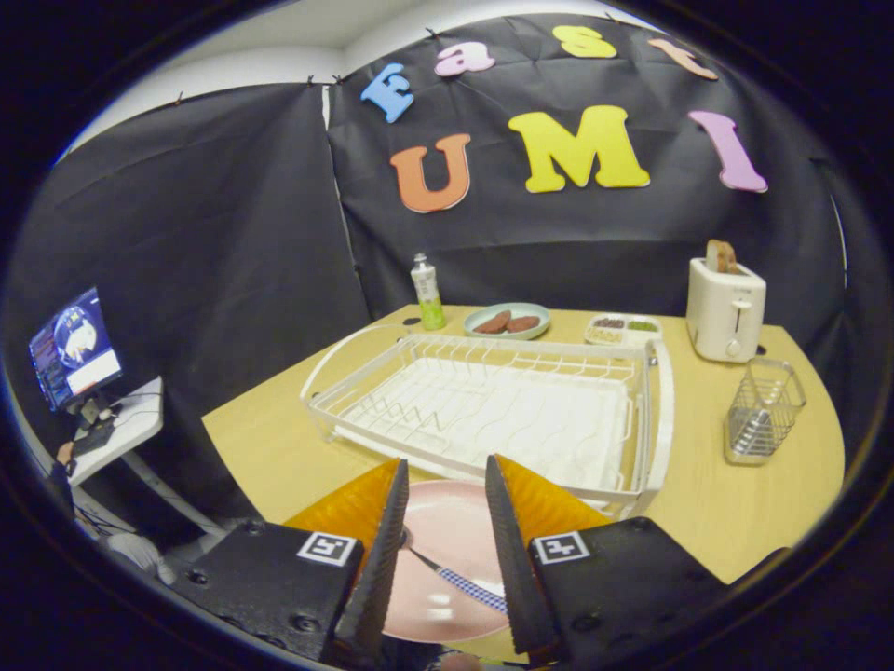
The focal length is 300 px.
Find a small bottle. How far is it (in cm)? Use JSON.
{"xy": [423, 271], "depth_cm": 69.2}
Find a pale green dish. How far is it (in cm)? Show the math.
Pixel: (521, 308)
Edges: (465, 321), (549, 321)
Apparent size = 549 − 465 = 84 px
Actual size ≈ 20.7 cm
Distance = focal length × actual size / apparent size = 300 × 20.7 / 84 = 73.9 cm
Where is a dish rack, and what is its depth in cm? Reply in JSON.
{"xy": [455, 399], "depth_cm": 43.3}
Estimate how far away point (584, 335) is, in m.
0.59
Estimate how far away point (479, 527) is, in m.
0.22
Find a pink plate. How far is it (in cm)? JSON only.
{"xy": [435, 525], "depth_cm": 22.5}
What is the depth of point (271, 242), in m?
0.83
